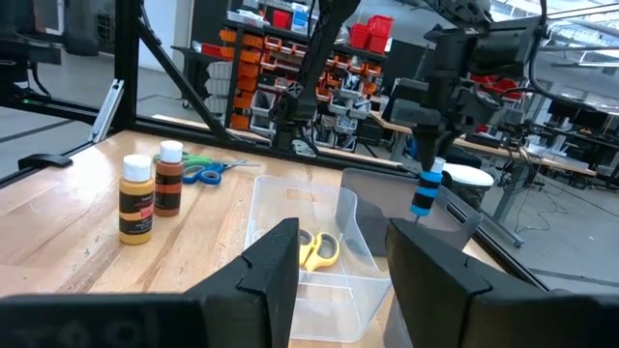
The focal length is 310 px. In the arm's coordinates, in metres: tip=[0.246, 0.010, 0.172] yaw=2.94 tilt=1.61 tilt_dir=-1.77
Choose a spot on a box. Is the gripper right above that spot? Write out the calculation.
Box: at (342, 290)
Spot straight below the gripper: below the image
Error right in the image ≈ 0.041 m
Error up in the image ≈ 0.120 m
Image right, in the arm's axes = (cos(yaw), sin(yaw)) = (cos(2.94), sin(2.94)) = (-0.980, 0.200)
Image up, in the arm's axes = (-sin(yaw), cos(yaw)) = (-0.200, -0.980)
Move = error right × image right + error up × image up = 0.041 × (-0.980, 0.200) + 0.120 × (-0.200, -0.980) = (-0.064, -0.109) m
Goal = tip + move = (0.246, 0.010) + (-0.064, -0.109) = (0.182, -0.099) m
Length of the move = √((-0.064)² + (-0.109)²) = 0.126 m
Lined up (within 0.02 m)? 0.126 ≥ 0.02, so no
